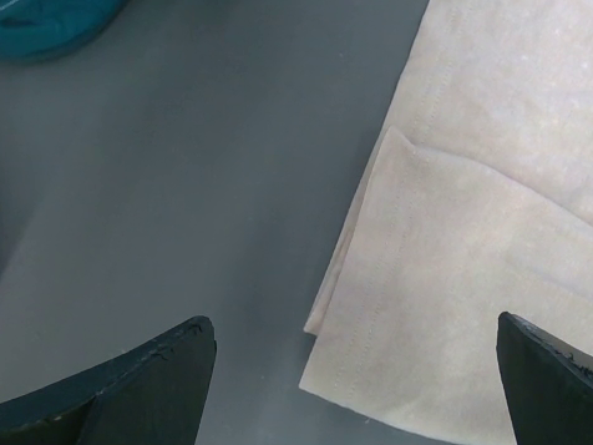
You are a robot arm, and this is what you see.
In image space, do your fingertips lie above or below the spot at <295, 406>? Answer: The fingertips appear above the spot at <295, 406> in the photo.
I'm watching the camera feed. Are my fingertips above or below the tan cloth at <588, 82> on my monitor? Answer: In the picture, the fingertips are below the tan cloth at <588, 82>.
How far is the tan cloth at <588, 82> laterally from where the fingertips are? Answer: Roughly 11.5 centimetres to the right.
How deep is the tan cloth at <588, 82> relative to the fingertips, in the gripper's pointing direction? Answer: Around 14.1 centimetres forward.
